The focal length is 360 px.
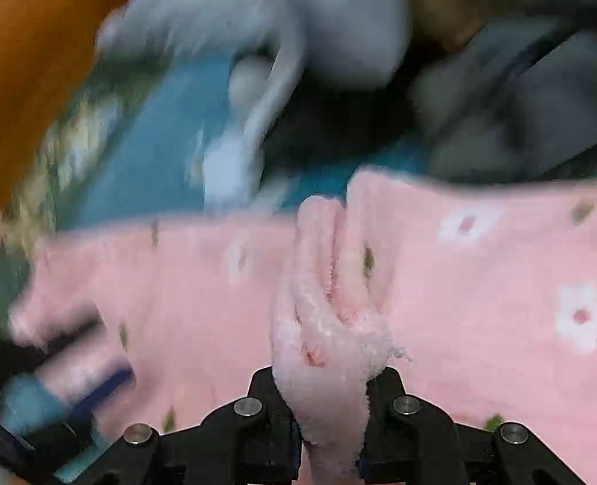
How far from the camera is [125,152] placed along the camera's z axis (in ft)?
1.50

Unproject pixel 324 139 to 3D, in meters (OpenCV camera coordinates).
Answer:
(0.019, -0.076, 0.252)

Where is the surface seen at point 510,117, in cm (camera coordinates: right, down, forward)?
(12.9, -7.8, 18.0)

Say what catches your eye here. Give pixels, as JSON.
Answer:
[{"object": "pink garment", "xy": [524, 313]}]

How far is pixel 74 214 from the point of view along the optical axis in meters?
0.45

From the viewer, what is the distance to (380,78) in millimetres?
196

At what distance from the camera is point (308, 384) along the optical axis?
71 mm

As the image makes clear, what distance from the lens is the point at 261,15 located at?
17.25 inches

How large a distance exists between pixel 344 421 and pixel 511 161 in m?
0.20

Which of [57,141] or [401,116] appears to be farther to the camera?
[57,141]

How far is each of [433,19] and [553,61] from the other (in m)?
0.08

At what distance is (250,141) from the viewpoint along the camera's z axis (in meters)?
0.26

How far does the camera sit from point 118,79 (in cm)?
64.7

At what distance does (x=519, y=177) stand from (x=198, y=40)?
502 mm

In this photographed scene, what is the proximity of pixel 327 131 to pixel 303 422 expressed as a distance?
217 mm

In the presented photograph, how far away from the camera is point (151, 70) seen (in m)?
0.57

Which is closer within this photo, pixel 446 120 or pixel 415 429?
pixel 415 429

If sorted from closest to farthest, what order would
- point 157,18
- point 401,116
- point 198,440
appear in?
point 198,440 < point 401,116 < point 157,18
